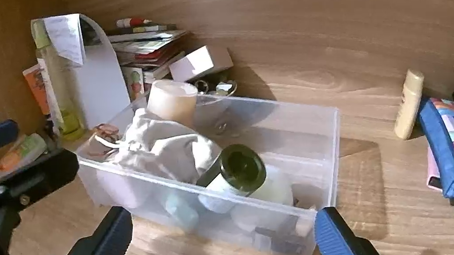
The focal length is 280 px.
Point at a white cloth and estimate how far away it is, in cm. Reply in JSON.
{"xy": [158, 146], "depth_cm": 22.5}
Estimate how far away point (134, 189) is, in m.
0.248
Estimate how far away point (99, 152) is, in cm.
29.1
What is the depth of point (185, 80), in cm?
39.4
